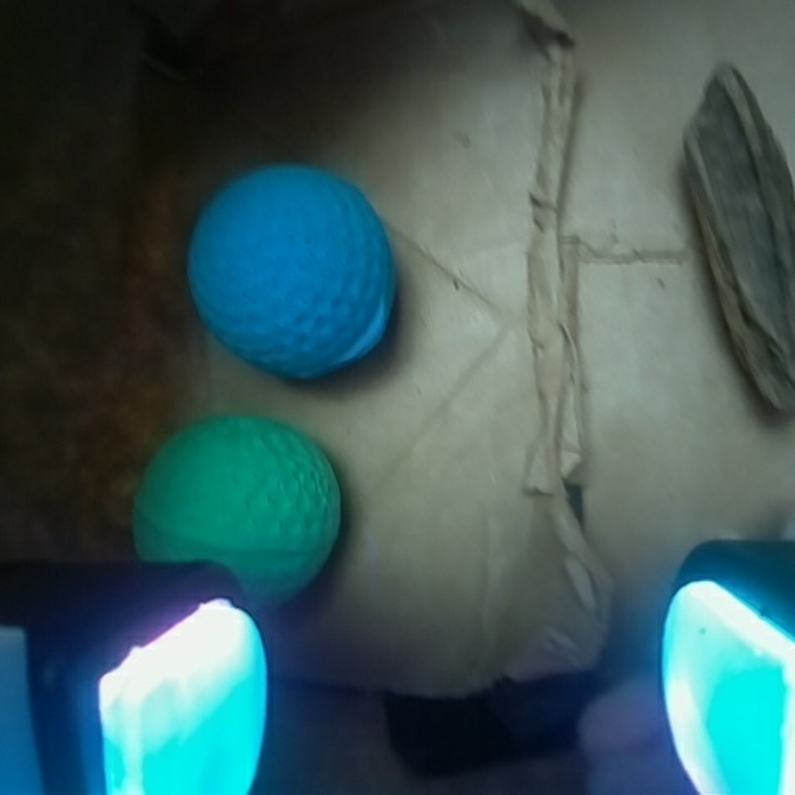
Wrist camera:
(1) Treating the image as a 2D array with row 0 at the bottom, is the blue ball at (289, 267) in a higher-numbered row than the green ball at (237, 502)?
Solution: yes
(2) Which half of the picture would contain the green ball at (237, 502), left or right, after a flip that keeps the top and bottom edges where they are?
Solution: right
(3) Which of the green ball at (237, 502) or the blue ball at (289, 267) leaves more empty space between itself and the top of the image?
Solution: the green ball
